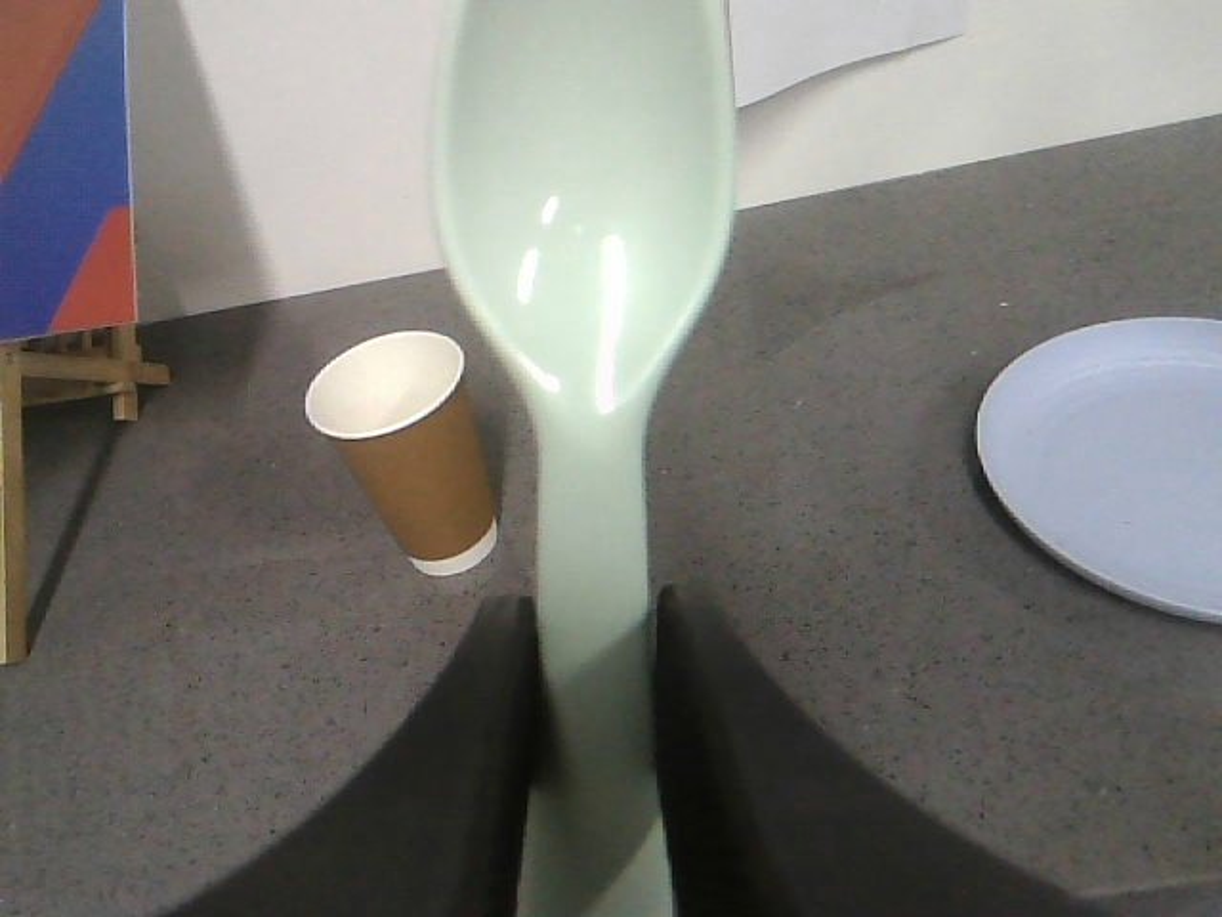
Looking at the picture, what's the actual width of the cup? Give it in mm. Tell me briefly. The cup: about 73 millimeters.
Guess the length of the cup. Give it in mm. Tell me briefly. I'd say 145 millimeters.
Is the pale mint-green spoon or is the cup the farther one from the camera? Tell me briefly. Looks like the cup.
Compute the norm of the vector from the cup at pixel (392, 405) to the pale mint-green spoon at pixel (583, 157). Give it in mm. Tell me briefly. Roughly 450 millimeters.
